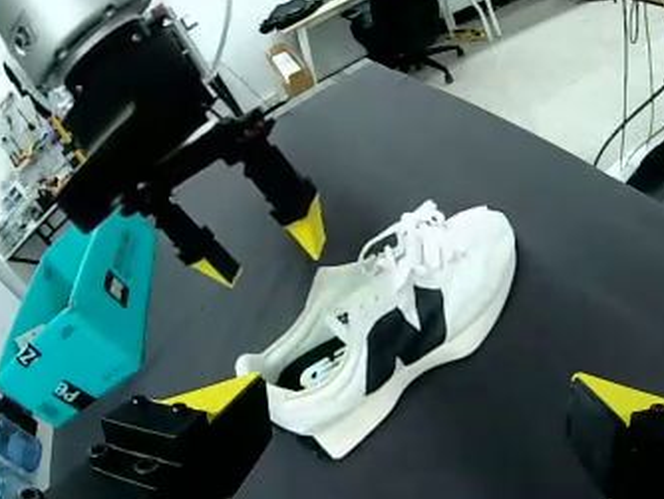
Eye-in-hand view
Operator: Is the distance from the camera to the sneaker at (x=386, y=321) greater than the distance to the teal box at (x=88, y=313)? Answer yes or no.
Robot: no
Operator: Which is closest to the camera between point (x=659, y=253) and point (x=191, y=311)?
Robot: Pretty sure it's point (x=659, y=253).
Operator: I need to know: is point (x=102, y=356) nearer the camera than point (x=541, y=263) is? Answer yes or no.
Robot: no
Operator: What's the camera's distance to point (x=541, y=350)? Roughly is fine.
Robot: 32 cm or so.
